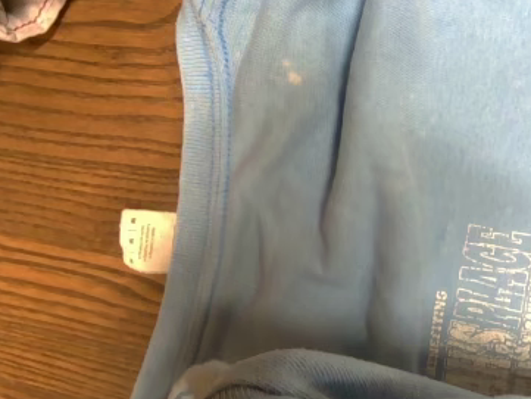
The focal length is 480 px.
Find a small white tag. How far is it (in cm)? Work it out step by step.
Pixel: (147, 226)
Edges: (143, 271), (149, 211)
Apparent size = √((149 - 143)² + (271 - 211)²) = 60 px
Actual size ≈ 2.6 cm
Distance = focal length · actual size / apparent size = 480 · 2.6 / 60 = 20.8 cm
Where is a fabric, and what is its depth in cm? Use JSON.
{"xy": [428, 231], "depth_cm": 17.9}
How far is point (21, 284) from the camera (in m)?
0.224
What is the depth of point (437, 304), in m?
0.182
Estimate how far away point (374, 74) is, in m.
0.174
